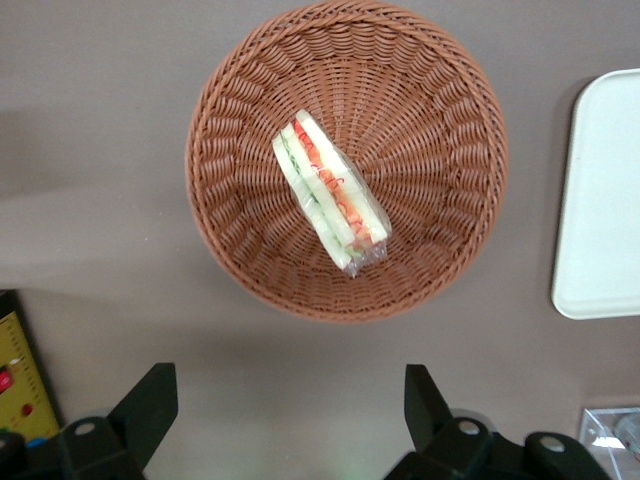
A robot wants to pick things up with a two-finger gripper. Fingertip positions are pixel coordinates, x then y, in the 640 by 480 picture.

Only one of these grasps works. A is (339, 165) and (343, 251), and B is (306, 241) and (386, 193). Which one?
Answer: B

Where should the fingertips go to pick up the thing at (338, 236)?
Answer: [[305, 233], [376, 183]]

